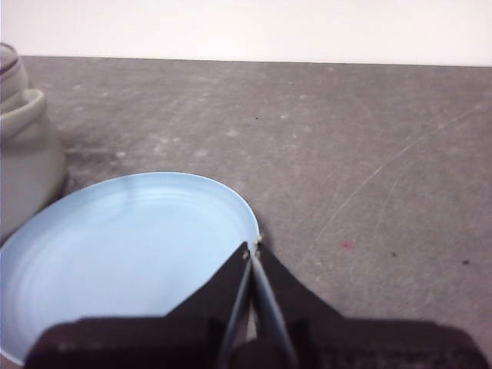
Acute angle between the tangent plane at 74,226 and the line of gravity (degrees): 64
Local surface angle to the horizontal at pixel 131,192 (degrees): 44
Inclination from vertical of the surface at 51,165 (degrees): 6
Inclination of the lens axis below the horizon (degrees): 35
